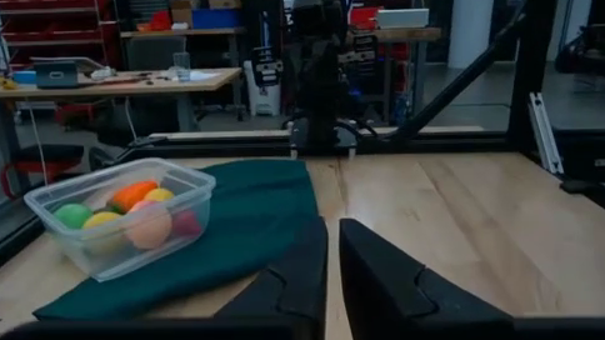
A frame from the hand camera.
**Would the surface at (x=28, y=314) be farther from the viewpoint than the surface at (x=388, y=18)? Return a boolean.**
False

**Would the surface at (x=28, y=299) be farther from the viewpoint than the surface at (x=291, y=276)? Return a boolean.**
True

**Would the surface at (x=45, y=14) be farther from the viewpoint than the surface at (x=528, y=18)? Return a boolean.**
True

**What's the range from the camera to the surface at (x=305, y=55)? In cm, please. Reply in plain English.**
Along the camera's viewing axis, the surface at (x=305, y=55) is 55.9 centimetres out.

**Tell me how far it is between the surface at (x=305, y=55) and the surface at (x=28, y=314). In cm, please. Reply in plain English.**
The Euclidean distance from the surface at (x=305, y=55) to the surface at (x=28, y=314) measures 43.6 centimetres.

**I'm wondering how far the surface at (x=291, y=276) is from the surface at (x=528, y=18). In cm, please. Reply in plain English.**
The straight-line distance between the surface at (x=528, y=18) and the surface at (x=291, y=276) is 77.4 centimetres.

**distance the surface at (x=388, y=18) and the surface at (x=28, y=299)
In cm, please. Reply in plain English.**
The estimated distance from the surface at (x=28, y=299) to the surface at (x=388, y=18) is 275.8 centimetres.

